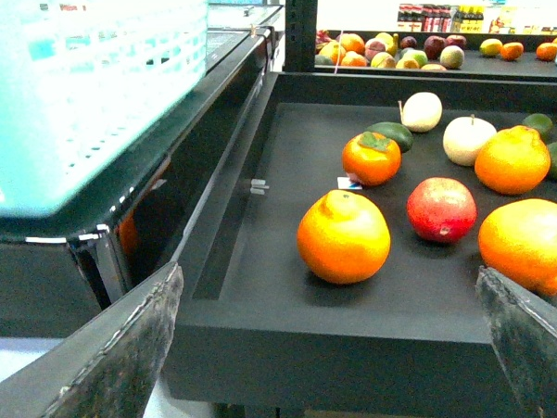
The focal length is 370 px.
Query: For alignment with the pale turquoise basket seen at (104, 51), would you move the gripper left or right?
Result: The pale turquoise basket seen at (104, 51)? left.
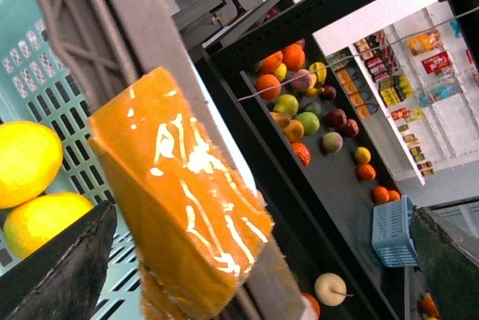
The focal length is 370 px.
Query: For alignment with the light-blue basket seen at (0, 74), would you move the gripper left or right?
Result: The light-blue basket seen at (0, 74)? left.
